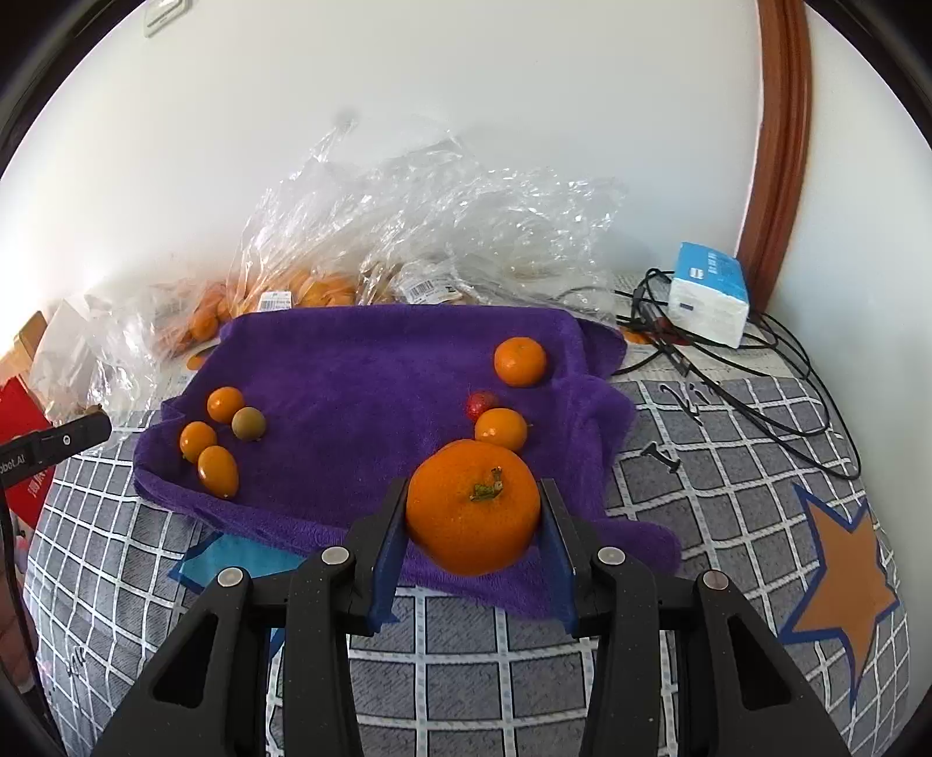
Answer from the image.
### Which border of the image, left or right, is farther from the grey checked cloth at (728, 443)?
left

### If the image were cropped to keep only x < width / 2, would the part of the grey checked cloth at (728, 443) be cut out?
yes

